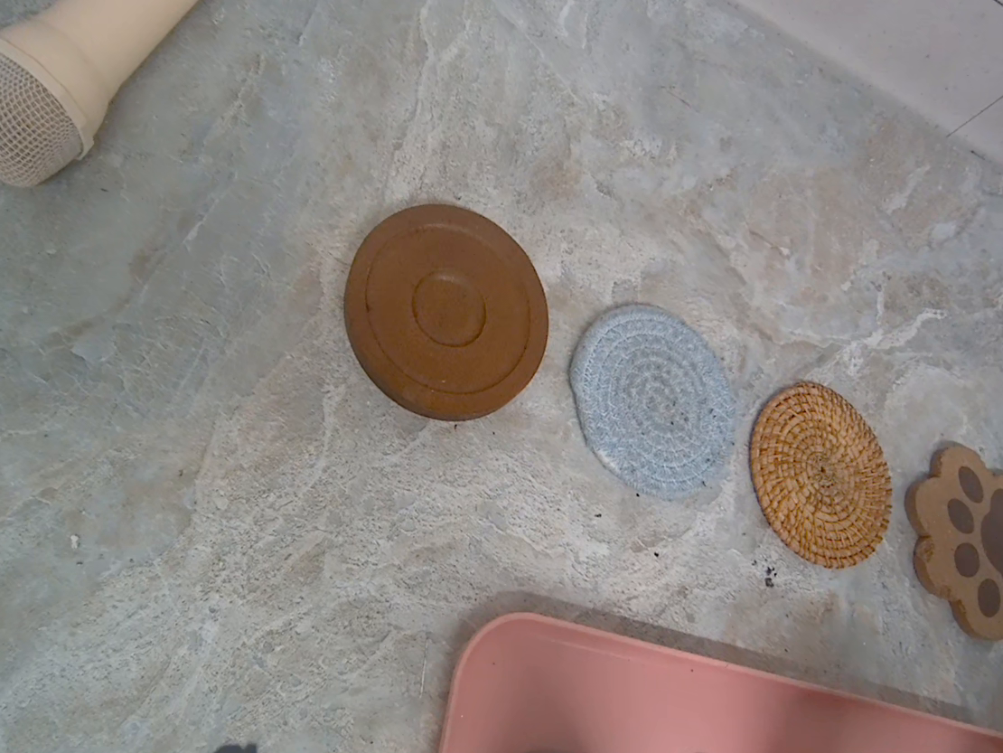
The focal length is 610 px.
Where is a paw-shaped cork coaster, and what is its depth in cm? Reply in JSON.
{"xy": [981, 560], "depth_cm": 39.2}
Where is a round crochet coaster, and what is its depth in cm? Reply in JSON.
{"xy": [651, 386], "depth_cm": 34.5}
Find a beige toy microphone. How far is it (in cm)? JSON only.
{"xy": [30, 89], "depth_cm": 24.0}
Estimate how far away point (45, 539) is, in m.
0.243
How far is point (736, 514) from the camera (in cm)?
35.0
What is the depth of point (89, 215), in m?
0.277
